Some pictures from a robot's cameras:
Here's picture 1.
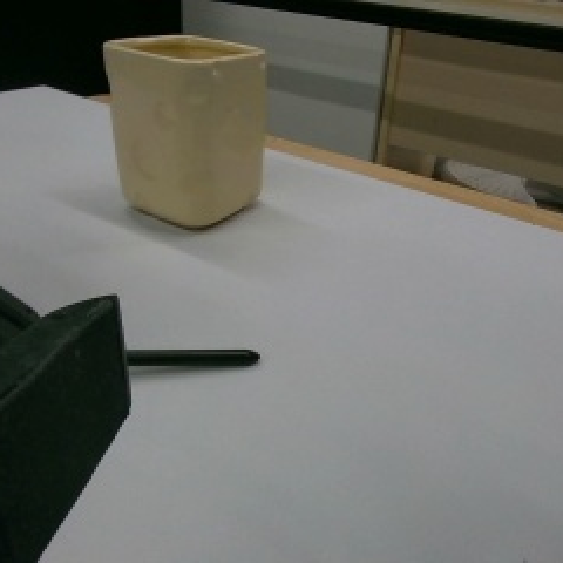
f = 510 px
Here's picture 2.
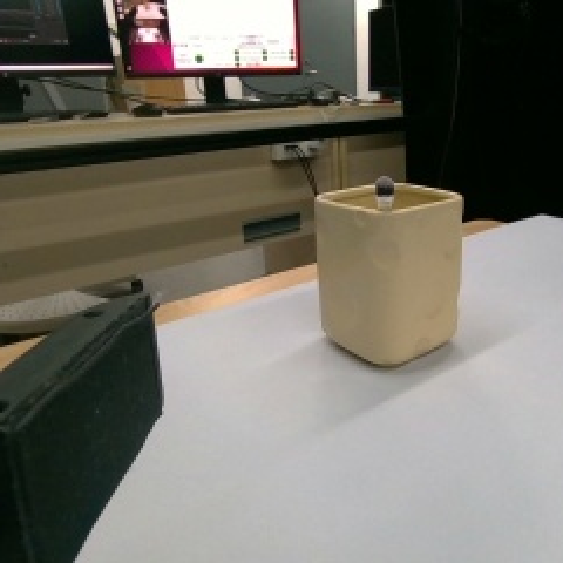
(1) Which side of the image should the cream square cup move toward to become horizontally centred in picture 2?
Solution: left
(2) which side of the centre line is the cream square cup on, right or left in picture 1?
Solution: left
